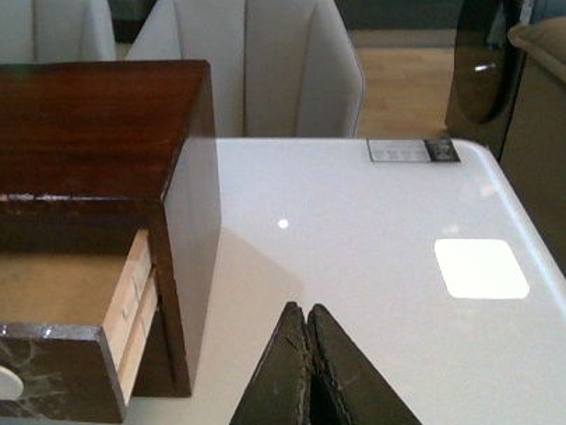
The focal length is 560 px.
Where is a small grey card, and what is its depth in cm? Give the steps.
Location: (383, 148)
Endpoints: (369, 149), (454, 149)
Span in pixels = 454 − 369 = 85 px
Actual span ≈ 13.5 cm
Depth = focal length × actual span ÷ span in pixels = 560 × 13.5 ÷ 85 = 88.9 cm
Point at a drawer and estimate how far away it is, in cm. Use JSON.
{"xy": [44, 295], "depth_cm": 41.8}
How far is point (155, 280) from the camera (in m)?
0.412
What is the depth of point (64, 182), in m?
0.387
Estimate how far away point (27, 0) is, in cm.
121.5
